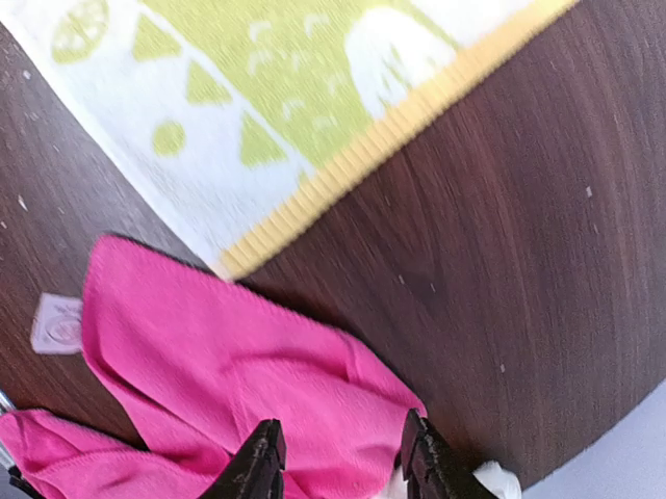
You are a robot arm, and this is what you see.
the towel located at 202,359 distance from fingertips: 3.5 inches
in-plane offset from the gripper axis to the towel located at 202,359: 2.6 inches to the left, 0.9 inches down
